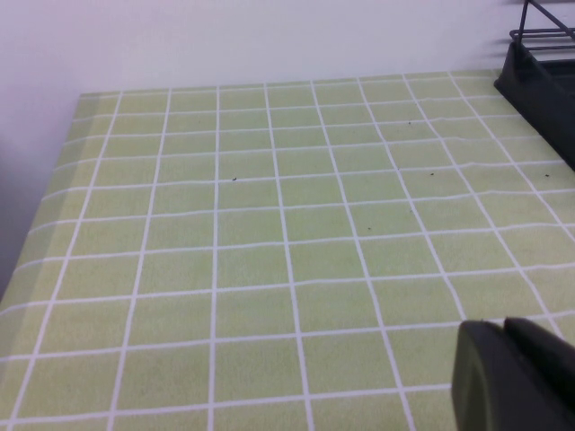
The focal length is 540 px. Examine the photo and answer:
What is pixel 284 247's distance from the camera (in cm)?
36.6

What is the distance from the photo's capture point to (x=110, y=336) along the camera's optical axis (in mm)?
309

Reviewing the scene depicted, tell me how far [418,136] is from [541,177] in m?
0.10

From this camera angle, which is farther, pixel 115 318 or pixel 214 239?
pixel 214 239

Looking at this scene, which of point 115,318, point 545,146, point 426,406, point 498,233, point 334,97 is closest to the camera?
point 426,406

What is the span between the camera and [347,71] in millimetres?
567

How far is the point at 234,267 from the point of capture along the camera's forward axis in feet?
1.16

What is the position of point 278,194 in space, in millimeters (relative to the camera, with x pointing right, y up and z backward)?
(-4, 22, -414)

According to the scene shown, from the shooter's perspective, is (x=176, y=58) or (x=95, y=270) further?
(x=176, y=58)

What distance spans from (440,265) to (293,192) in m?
0.12

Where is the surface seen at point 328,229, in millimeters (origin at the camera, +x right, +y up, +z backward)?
(31, -4, -381)

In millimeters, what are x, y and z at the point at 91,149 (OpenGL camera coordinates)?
(-166, 64, -471)

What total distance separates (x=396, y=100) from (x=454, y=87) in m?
0.07

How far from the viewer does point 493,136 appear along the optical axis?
0.47m

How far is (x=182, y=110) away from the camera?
52.4 cm

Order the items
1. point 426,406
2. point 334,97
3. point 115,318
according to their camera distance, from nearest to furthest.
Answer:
point 426,406, point 115,318, point 334,97

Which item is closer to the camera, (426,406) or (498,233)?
(426,406)

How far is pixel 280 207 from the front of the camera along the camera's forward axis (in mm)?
401

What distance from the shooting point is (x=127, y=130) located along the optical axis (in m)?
0.50

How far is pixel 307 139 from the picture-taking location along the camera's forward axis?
0.48 metres

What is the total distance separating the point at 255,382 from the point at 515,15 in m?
0.46

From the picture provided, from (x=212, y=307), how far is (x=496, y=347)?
0.801 ft

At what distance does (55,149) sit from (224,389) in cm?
41.7
